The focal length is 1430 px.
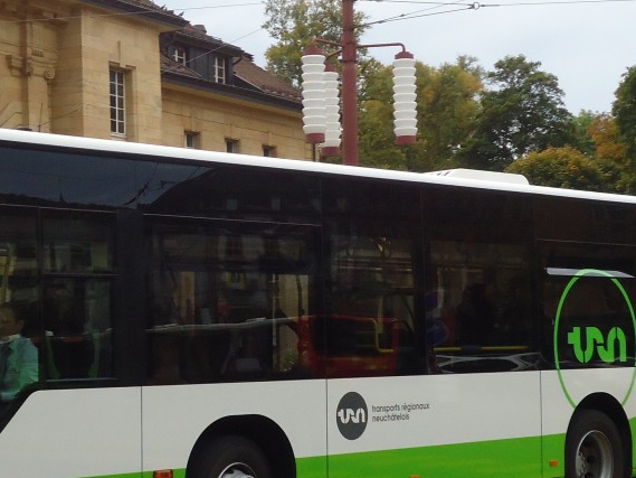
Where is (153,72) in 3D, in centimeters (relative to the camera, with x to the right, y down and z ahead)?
(-442, -447, 3837)

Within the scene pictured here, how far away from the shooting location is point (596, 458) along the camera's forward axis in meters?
12.8

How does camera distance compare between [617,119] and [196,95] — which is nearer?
[196,95]

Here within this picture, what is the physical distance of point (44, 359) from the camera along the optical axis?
27.2 feet

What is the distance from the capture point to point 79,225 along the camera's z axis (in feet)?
28.3

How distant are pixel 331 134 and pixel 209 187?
9.54 metres

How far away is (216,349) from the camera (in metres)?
9.31

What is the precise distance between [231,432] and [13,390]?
1892mm

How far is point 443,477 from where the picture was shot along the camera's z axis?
1091 cm

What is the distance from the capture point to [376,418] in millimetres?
10397

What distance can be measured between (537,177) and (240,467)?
219 feet

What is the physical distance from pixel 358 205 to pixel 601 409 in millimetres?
3626

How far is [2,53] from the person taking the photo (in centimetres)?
3390

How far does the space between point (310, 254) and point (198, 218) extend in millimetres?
1065

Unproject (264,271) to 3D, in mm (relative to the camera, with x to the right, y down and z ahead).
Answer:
(-365, 220, 9687)

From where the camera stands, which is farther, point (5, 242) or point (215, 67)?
point (215, 67)

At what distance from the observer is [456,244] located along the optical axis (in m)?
11.4

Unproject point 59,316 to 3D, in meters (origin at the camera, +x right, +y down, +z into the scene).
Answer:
(-1.53, 0.46, 8.41)

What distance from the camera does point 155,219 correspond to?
29.8 feet

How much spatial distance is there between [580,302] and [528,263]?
2.64 feet

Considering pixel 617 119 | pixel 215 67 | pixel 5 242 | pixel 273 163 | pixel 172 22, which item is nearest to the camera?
pixel 5 242

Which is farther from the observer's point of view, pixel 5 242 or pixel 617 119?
pixel 617 119

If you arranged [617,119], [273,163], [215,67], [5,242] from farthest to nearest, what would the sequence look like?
[617,119]
[215,67]
[273,163]
[5,242]
